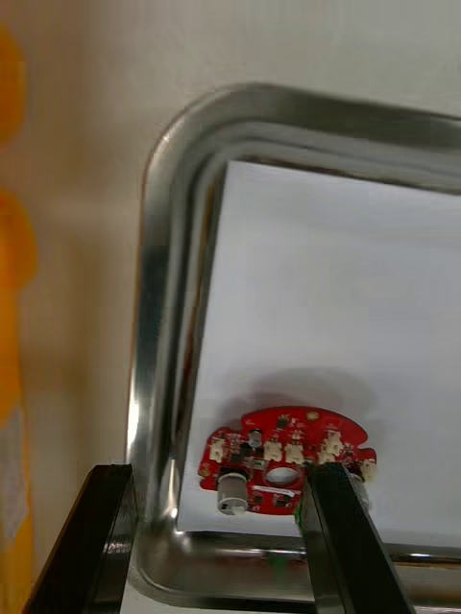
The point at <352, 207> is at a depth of 16 cm.
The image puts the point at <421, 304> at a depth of 18 cm.
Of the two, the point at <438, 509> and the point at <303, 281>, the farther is the point at <438, 509>.
